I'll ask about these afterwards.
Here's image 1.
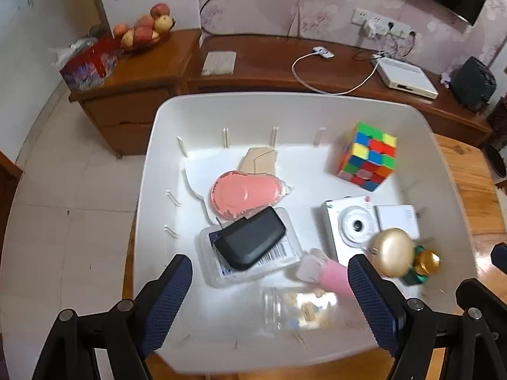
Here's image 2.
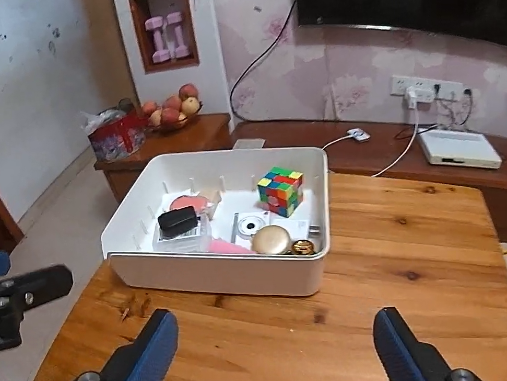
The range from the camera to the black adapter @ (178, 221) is 46 centimeters.
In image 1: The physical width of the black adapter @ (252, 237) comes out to 4 centimeters.
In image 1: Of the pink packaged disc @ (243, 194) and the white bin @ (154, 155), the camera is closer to the white bin.
